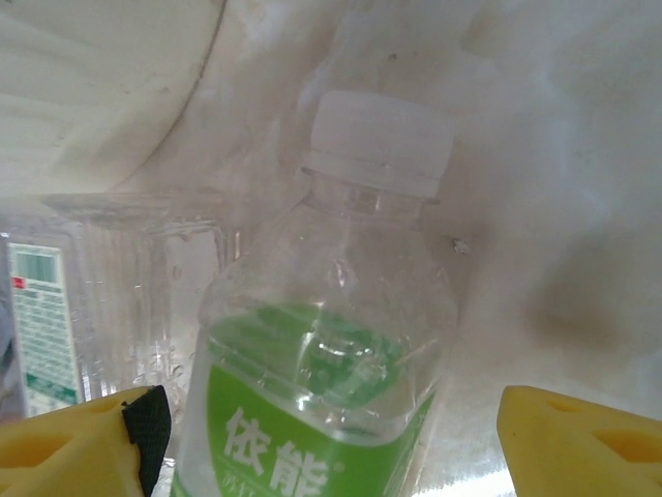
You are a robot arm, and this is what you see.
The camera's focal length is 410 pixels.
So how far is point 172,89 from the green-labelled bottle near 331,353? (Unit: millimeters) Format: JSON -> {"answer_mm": 121}
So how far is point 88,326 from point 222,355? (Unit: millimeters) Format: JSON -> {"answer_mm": 44}
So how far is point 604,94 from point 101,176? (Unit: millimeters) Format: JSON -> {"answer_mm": 175}
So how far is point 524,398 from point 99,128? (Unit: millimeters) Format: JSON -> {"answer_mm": 150}
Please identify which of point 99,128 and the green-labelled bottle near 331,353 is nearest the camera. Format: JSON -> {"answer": "green-labelled bottle near 331,353"}
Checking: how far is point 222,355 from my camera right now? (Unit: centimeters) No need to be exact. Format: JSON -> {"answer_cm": 9}
